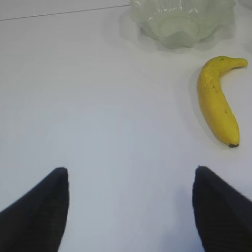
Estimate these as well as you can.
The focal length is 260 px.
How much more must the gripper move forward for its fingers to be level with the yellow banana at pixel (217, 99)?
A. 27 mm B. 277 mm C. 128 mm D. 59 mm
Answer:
B.
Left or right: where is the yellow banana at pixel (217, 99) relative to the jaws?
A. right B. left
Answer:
A.
